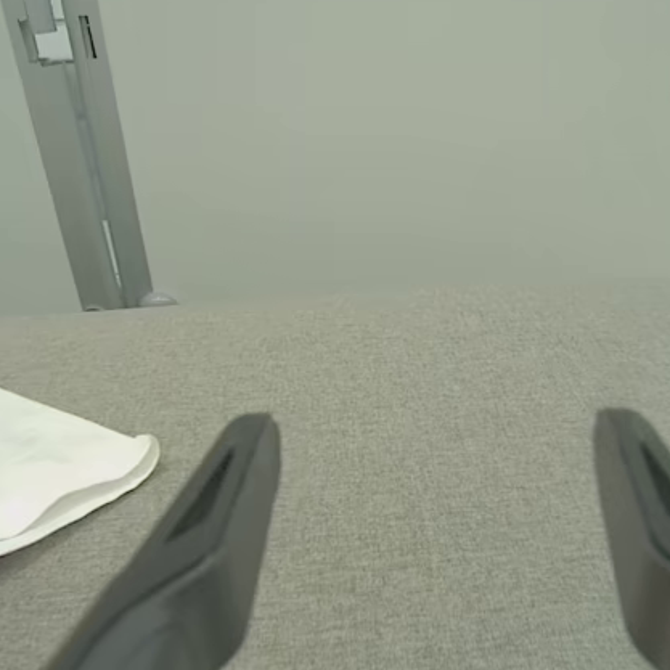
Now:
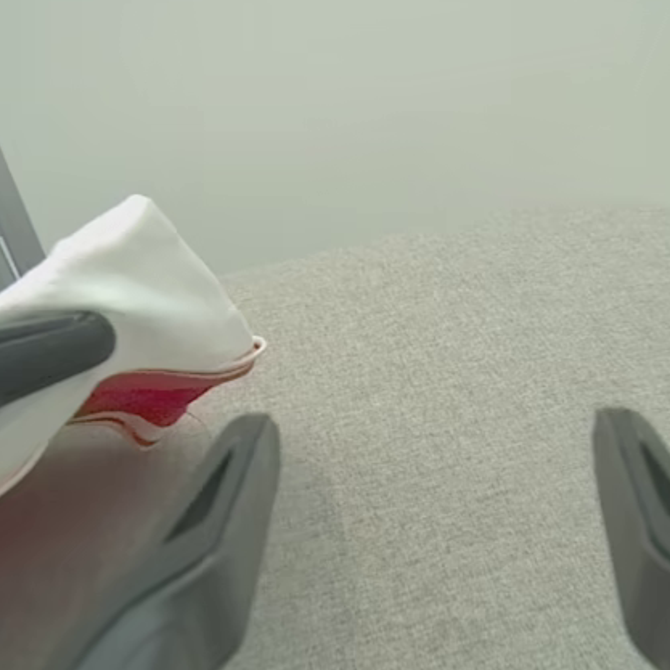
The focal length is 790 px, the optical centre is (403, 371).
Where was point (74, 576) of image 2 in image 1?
hidden
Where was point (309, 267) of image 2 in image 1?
[409, 303]
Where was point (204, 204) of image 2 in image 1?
[302, 223]
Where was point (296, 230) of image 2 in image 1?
[384, 261]
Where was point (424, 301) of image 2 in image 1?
[522, 355]
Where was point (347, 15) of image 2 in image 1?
[472, 65]
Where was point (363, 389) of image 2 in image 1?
[458, 431]
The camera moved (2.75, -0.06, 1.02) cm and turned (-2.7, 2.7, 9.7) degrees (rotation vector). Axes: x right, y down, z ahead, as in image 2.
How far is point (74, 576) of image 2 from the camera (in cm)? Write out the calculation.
Match in image 1: hidden, so can't triangulate
Depth by eye ≈ 26.3 cm
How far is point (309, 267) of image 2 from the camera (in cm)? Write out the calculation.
Match in image 1: (409, 303)
Lens distortion: small
With the camera's turn undone = (409, 303) rotated by (2.7, -2.7, -9.7) degrees = (357, 269)
Shift in x = 357 − 309 = 48 px
Pixels from centre = 357 − 403 = -46 px
Depth = (focal length × move right − pixels from centre × move ahead) ÷ shift = (790 × 2.75 − (-46) × 1.02) ÷ 48 = (2172.5 − (-46.92)) ÷ 48 = 2219.42 ÷ 48 = 46.2 cm
